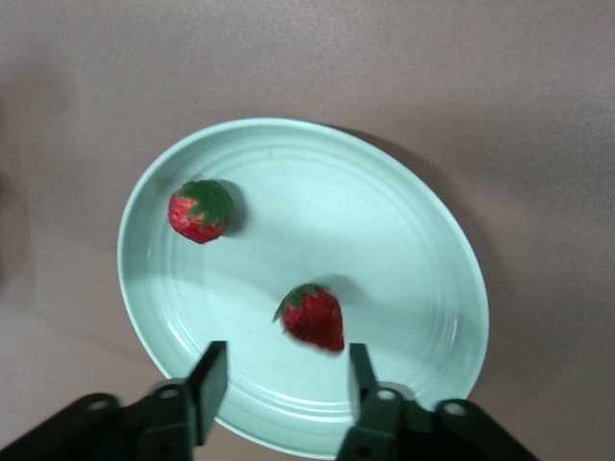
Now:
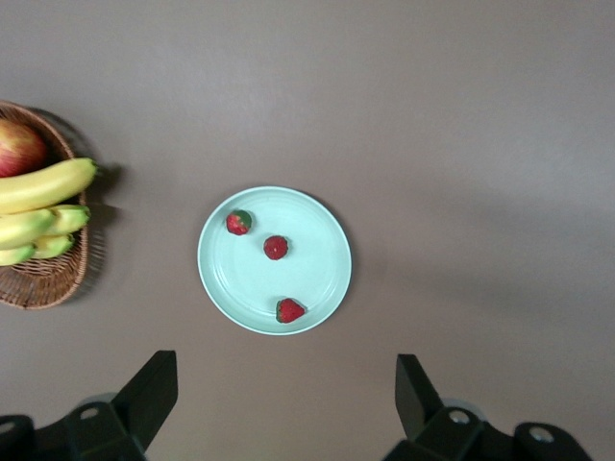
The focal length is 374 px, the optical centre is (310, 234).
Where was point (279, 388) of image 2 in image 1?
out of view
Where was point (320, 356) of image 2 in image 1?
out of view
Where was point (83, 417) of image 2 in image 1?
on the gripper
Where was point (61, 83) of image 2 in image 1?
out of view
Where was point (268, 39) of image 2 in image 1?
out of view
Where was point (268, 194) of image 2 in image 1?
[270, 140]
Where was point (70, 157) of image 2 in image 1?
out of view
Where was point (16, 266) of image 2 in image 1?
out of view
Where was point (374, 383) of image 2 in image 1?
out of view
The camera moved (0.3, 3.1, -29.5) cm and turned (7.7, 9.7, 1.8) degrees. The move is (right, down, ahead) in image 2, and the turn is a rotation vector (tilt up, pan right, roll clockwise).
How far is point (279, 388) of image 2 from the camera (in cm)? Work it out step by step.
Match in image 1: out of view, so can't triangulate
Depth by eye ≈ 54.8 cm
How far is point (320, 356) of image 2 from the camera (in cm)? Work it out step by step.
Match in image 1: out of view, so can't triangulate
Depth by eye ≈ 52.8 cm
